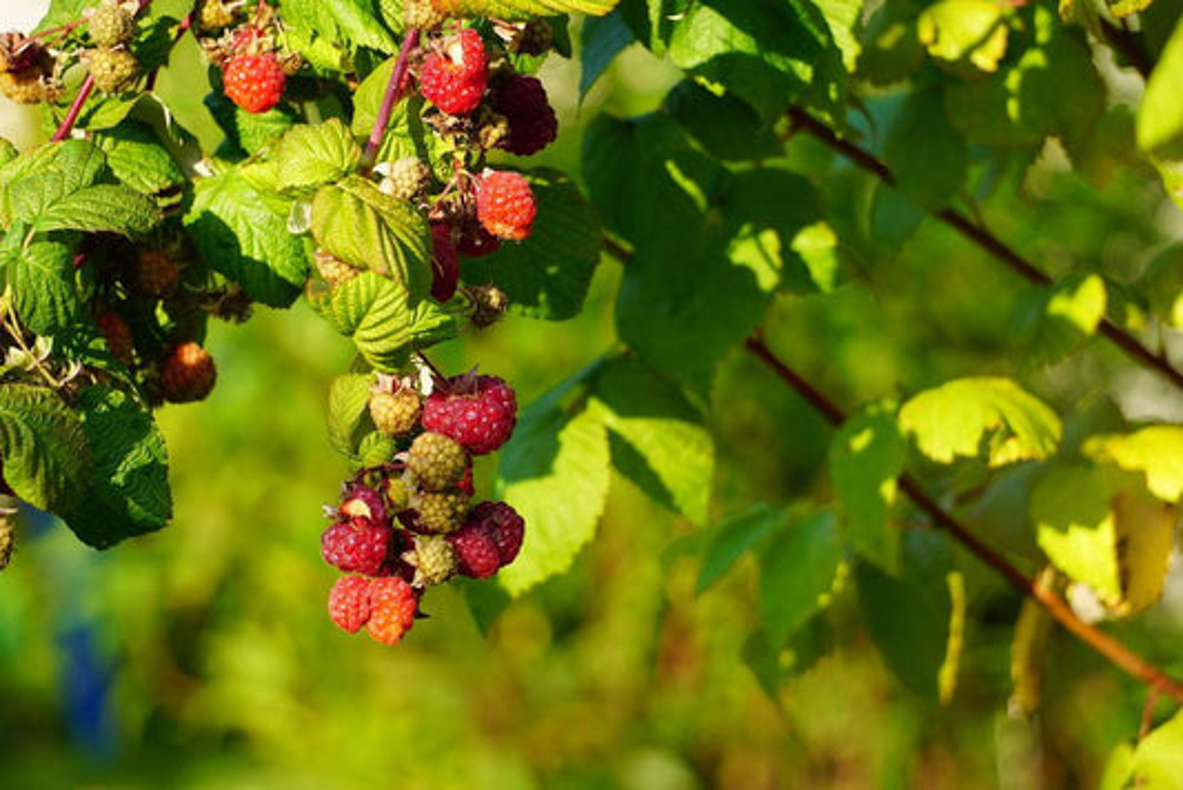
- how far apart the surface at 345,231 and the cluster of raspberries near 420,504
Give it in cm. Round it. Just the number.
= 6
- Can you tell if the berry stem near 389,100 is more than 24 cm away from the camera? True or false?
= True
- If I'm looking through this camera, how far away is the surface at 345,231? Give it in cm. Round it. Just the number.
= 50
